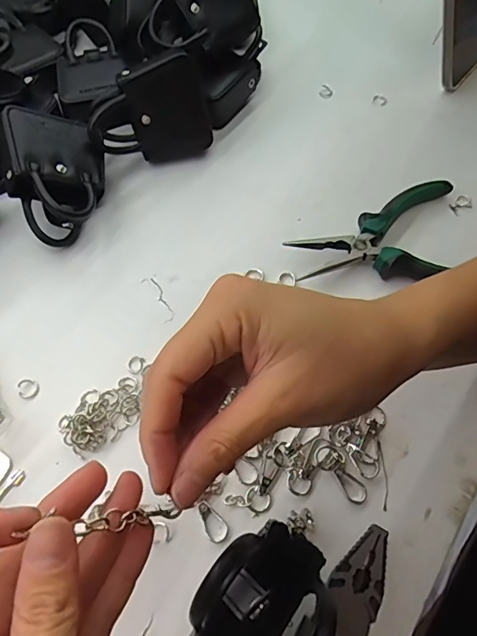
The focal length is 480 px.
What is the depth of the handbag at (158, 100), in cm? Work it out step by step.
Endpoints: (87, 125), (212, 125)
True span ≈ 10.3 cm
Span in the image = 212 - 87 = 125 px
Depth = focal length * true span / span in the image = 480 * 10.3 / 125 = 39.6 cm
